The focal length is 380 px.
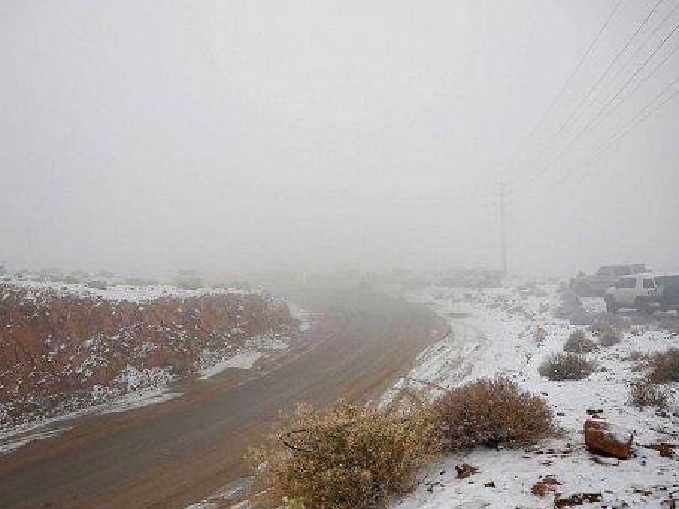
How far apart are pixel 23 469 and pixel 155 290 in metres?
10.9

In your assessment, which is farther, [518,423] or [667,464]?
[518,423]

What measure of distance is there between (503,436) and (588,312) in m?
20.1

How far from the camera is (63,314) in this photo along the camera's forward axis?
13.4 metres

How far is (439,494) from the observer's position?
4762 mm

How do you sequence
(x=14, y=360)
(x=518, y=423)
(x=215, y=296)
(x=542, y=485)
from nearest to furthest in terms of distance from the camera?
(x=542, y=485) → (x=518, y=423) → (x=14, y=360) → (x=215, y=296)

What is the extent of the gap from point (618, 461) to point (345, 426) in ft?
10.8

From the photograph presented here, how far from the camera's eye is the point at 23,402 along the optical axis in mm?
10751

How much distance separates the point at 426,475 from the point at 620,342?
11.7 m

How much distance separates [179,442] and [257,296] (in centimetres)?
1383

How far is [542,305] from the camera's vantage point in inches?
1028

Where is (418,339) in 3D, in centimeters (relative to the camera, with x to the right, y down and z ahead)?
(382, 429, 1941)

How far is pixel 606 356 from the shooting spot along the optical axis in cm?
1208

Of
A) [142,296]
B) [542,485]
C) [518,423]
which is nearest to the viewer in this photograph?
[542,485]

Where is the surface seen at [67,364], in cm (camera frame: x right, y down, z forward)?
(-939, 384, 1233)

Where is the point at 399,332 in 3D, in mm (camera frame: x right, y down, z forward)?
(3168, 4342, 21409)

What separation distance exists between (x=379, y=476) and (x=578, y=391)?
232 inches

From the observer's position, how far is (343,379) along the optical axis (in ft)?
44.3

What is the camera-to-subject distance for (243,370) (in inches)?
607

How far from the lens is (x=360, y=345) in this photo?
61.3ft

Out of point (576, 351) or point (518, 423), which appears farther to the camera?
point (576, 351)

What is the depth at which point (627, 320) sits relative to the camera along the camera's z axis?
61.6 ft

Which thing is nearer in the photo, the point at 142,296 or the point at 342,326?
the point at 142,296
